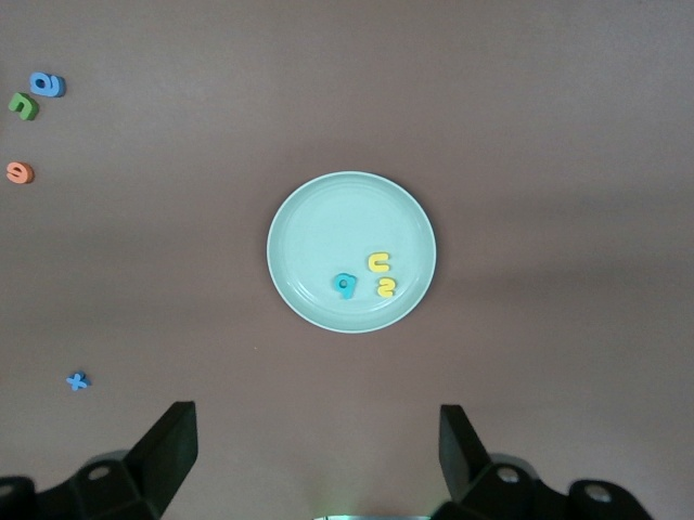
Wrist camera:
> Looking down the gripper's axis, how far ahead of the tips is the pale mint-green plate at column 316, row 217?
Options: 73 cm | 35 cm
35 cm
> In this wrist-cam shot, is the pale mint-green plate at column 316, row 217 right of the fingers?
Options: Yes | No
No
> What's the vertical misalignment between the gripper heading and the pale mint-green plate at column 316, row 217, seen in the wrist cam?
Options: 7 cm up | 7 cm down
7 cm up
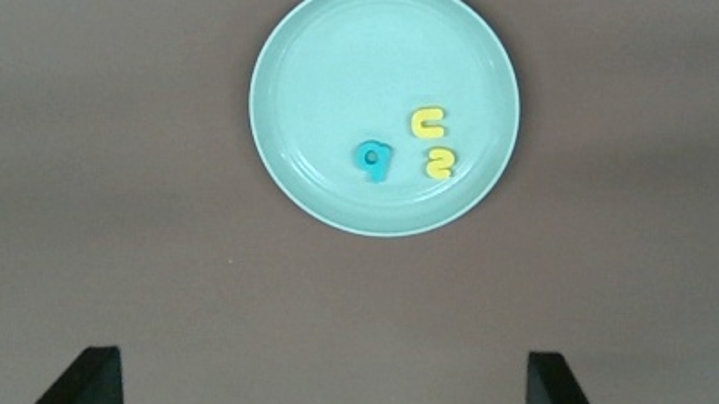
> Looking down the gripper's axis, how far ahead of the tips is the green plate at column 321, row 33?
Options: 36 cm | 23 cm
36 cm
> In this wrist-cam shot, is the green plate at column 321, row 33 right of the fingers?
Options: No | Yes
No
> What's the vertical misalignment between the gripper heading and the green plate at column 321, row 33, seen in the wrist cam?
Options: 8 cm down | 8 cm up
8 cm up
